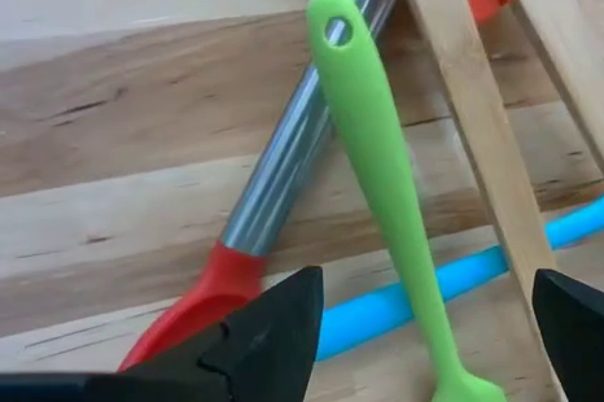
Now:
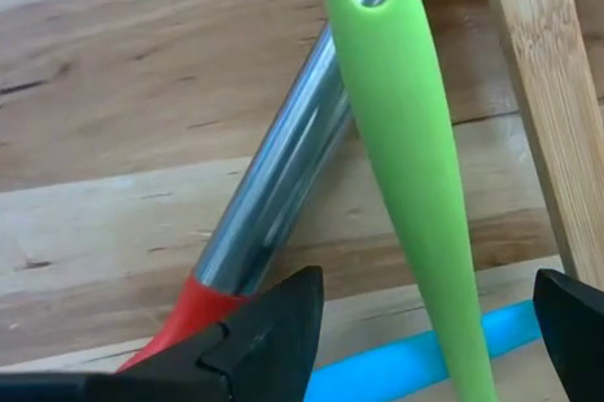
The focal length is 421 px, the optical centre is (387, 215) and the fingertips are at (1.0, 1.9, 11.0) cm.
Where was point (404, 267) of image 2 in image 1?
[377, 235]
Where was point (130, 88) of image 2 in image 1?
[167, 105]
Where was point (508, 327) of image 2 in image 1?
[456, 275]
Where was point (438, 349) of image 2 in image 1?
[406, 297]
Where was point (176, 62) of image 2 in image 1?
[202, 84]
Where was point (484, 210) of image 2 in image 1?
[439, 189]
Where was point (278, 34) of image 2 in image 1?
[276, 62]
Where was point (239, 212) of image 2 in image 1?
[251, 195]
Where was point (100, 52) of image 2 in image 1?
[145, 79]
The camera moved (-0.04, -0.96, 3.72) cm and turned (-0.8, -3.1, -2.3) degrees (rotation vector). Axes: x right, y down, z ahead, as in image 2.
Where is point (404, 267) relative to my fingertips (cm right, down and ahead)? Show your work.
Match in image 1: (377, 235)
Lens distortion: small
Without the rotation = (377, 235) rotated by (0.8, 3.1, 2.3) degrees = (399, 229)
Parallax in y = 229 − 267 = -38 px
Pixels from centre = 229 − 215 = 14 px
Depth = (focal length × move down − pixels from centre × move ahead) / parallax = (421 × (-0.96) − 14 × 3.72) / (-38) = (-404.16 − 52.08) / (-38) = -456.24 / (-38) = 12.0 cm
Right of the camera = (x − centre x) × depth / focal length = (404 − 387) × 12.0 / 421 = 0.5 cm
Down from the camera = (y − centre y) × depth / focal length = (267 − 215) × 12.0 / 421 = 1.5 cm
Offset = (right, down, depth) − fingertips = (0.5, 1.5, 12.0) − (1.0, 1.9, 11.0) = (-0.5, -0.4, 1.0) cm
Between the fingers? maybe
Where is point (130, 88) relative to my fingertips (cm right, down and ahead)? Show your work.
Match in image 1: (167, 105)
Lens distortion: small
Without the rotation = (167, 105) rotated by (0.8, 3.1, 2.3) degrees = (199, 94)
Parallax in x = 199 − 130 = 69 px
Pixels from centre = 199 − 387 = -188 px
Depth = (focal length × move right − pixels from centre × move ahead) / parallax = (421 × (-0.04) − (-188) × 3.72) / 69 = (-16.84 − (-699.36)) / 69 = 682.52 / 69 = 9.9 cm
Right of the camera = (x − centre x) × depth / focal length = (130 − 387) × 9.9 / 421 = -6.0 cm
Down from the camera = (y − centre y) × depth / focal length = (88 − 215) × 9.9 / 421 = -3.0 cm
Offset = (right, down, depth) − fingertips = (-6.0, -3.0, 9.9) − (1.0, 1.9, 11.0) = (-7.0, -4.9, -1.1) cm
Between the fingers? no
